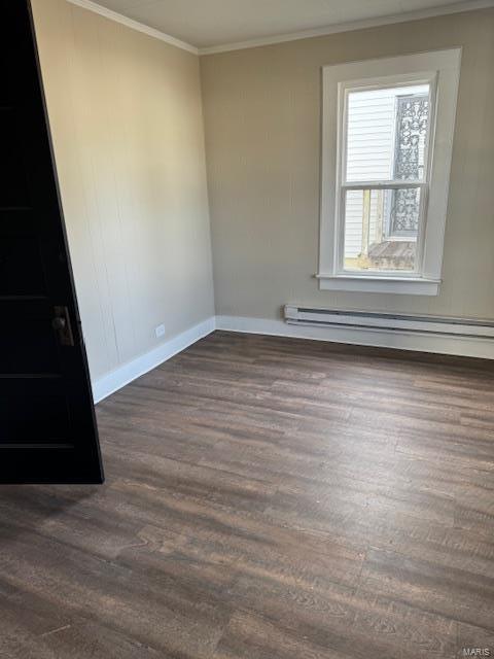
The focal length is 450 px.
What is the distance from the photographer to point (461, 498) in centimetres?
222

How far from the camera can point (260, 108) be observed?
13.6 ft

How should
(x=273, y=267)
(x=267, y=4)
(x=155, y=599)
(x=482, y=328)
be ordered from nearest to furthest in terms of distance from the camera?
(x=155, y=599), (x=267, y=4), (x=482, y=328), (x=273, y=267)

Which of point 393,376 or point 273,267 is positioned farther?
point 273,267

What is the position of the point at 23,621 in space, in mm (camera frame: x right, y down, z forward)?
(-823, 1073, 1652)

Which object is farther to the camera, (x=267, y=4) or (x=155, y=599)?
(x=267, y=4)

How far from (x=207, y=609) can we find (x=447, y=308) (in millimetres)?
3213

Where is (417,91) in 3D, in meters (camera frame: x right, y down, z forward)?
(1.38, -1.92, 3.63)

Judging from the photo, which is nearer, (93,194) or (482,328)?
(93,194)

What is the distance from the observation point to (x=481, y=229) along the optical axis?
369 cm

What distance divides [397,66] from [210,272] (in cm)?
248

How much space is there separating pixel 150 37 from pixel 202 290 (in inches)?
87.8

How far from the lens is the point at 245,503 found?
225 cm

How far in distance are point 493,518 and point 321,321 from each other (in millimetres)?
2570

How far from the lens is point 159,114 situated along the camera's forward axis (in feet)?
12.3

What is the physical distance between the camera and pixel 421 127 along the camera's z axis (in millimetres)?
3678

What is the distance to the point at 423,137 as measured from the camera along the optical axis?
369 cm

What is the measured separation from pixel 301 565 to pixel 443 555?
0.60 metres

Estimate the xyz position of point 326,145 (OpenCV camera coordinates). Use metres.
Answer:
(0.71, -1.62, 3.97)

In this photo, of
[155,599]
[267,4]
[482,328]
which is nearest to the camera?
[155,599]

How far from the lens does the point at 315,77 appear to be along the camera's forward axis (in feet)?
12.7

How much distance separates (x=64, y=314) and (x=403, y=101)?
322cm

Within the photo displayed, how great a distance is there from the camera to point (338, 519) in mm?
2117
